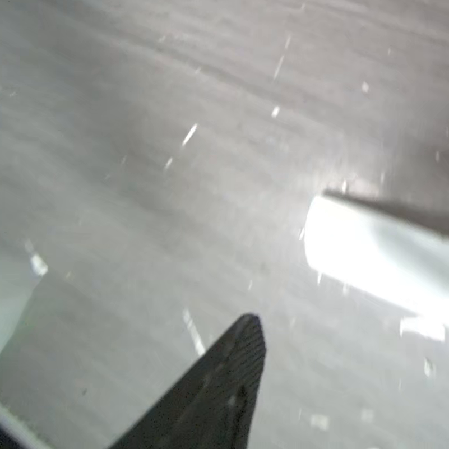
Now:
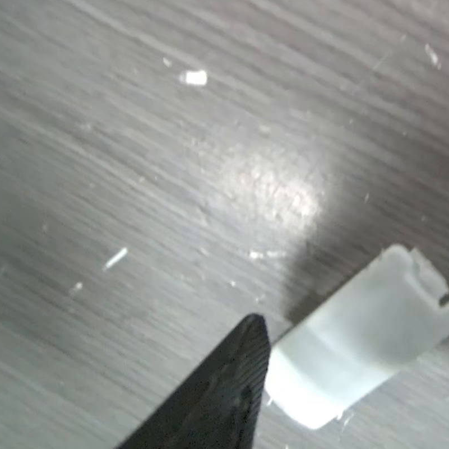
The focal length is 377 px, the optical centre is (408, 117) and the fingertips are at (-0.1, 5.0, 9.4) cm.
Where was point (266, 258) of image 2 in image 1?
[283, 112]
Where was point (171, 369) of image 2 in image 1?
[232, 216]
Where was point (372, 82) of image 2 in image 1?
out of view
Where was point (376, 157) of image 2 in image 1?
[348, 10]
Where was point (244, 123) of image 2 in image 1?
[256, 8]
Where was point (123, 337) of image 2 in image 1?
[200, 196]
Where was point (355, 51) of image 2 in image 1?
out of view
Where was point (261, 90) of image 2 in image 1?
out of view
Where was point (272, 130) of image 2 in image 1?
[275, 8]
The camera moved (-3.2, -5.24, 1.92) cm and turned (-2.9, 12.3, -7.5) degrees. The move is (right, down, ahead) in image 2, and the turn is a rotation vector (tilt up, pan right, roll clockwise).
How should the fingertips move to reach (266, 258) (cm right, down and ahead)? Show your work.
In image 1: (283, 112)
Lens distortion: small
Without the rotation = (283, 112) rotated by (2.9, -12.3, 7.5) degrees = (188, 68)
Disparity in y = 68 − 258 = -190 px
Pixels from centre = 68 − 117 = -49 px
Depth = (focal length × move down − pixels from centre × move ahead) / disparity = (377 × (-5.24) − (-49) × 1.92) / (-190) = (-1975.48 − (-94.08)) / (-190) = -1881.4 / (-190) = 9.9 cm
Right of the camera ≈ -3.7 cm
Down from the camera ≈ 3.5 cm
From the fingertips = (right, down, depth) − fingertips = (-3.7, 3.5, 9.9) − (-0.1, 5.0, 9.4) = (-3.6, -1.5, 0.5) cm
Is that point where the fingertips would close? maybe
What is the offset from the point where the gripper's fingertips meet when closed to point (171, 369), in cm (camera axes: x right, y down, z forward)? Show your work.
In image 1: (232, 216)
Lens distortion: small
Without the rotation = (232, 216) rotated by (2.9, -12.3, 7.5) degrees = (111, 176)
Disparity in y = 176 − 369 = -193 px
Pixels from centre = 176 − 117 = 59 px
Depth = (focal length × move down − pixels from centre × move ahead) / disparity = (377 × (-5.24) − 59 × 1.92) / (-193) = (-1975.48 − 113.28) / (-193) = -2088.76 / (-193) = 10.8 cm
Right of the camera ≈ -6.8 cm
Down from the camera ≈ 6.8 cm
From the fingertips = (right, down, depth) − fingertips = (-6.8, 6.8, 10.8) − (-0.1, 5.0, 9.4) = (-6.7, 1.8, 1.4) cm
Is that point where the fingertips would close? no
